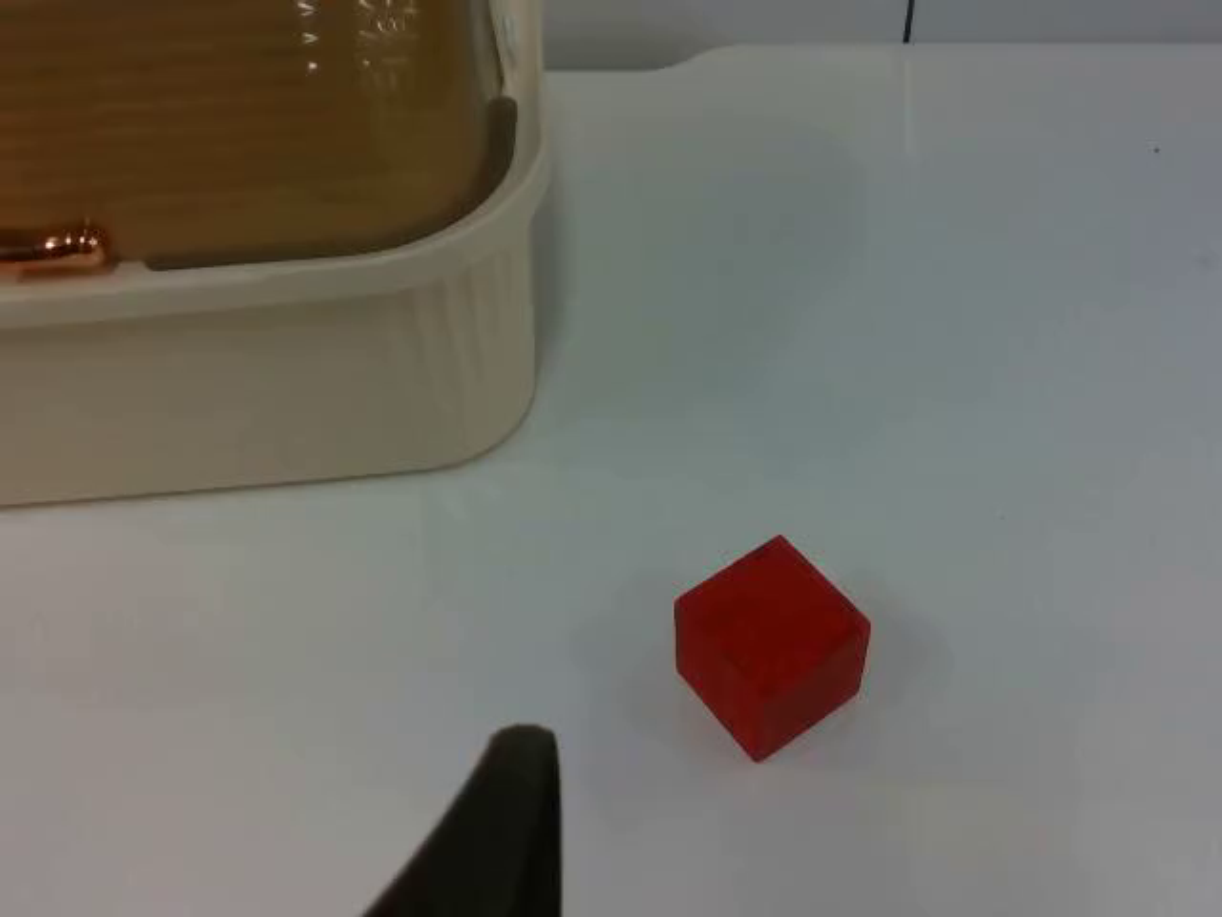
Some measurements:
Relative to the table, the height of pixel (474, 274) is 4.3 inches.
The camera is 15.1 inches above the table.
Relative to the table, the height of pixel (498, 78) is 5.5 inches.
